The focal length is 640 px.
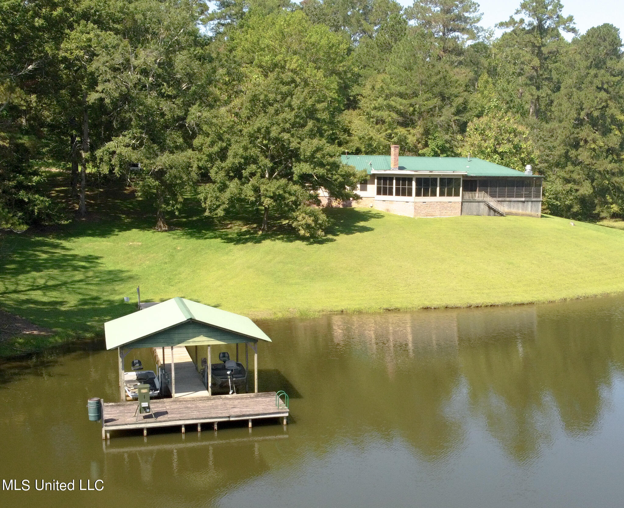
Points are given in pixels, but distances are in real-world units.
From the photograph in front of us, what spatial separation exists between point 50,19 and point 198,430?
3604 cm

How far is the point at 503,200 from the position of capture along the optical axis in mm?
57594

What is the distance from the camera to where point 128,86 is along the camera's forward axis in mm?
45469

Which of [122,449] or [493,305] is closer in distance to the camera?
[122,449]

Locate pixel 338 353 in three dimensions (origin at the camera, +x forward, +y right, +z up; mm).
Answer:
(28062, 1168, -4345)

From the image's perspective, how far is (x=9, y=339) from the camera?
94.4 ft

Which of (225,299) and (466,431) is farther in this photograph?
(225,299)

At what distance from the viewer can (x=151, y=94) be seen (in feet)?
150

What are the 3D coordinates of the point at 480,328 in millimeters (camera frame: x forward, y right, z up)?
(32281, 8468, -3754)

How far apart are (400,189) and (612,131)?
33918 millimetres

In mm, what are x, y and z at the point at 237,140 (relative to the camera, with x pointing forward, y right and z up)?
(45719, -5338, 8122)

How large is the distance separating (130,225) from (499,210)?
31.2 m

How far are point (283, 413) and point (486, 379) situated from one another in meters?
9.06

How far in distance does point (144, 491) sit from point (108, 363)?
37.2ft

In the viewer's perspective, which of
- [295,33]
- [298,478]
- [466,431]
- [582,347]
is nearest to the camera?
[298,478]

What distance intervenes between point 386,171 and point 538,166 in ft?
77.8

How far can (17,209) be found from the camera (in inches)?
1684

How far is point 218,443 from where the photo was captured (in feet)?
63.6

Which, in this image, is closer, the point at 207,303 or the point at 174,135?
the point at 207,303

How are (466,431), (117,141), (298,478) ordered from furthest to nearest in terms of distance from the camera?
(117,141) → (466,431) → (298,478)

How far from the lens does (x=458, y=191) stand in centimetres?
5491

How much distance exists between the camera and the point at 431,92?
73375 millimetres

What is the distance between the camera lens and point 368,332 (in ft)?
103
